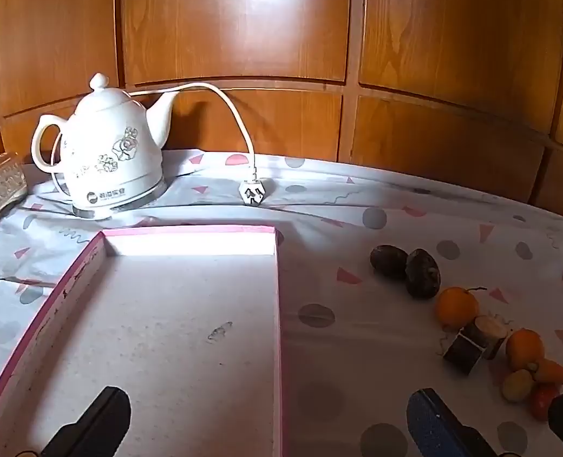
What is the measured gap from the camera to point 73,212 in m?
0.424

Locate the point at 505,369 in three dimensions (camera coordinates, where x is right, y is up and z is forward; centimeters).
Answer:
(19.3, -10.8, 21.7)

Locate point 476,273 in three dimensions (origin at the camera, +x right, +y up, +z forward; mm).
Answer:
(228, -43, 339)

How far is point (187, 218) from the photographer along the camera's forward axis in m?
0.379

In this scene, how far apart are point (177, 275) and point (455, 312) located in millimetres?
251

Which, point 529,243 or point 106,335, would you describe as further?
point 529,243

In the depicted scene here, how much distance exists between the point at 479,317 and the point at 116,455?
296mm

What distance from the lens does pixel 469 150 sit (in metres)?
0.497

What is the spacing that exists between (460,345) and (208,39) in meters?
0.523

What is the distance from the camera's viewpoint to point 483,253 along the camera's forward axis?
0.373m

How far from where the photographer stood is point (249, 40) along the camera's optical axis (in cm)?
46.0

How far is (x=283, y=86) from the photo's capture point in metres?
0.497

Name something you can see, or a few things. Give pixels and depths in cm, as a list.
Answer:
- pink-edged tray (184,239): 32.4 cm

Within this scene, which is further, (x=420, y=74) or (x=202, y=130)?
(x=202, y=130)

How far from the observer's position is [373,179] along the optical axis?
0.522m

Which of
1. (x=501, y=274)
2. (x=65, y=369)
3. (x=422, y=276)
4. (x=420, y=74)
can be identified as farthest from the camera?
(x=420, y=74)

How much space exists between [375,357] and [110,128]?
0.397m

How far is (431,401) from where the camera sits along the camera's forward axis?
8.5 cm
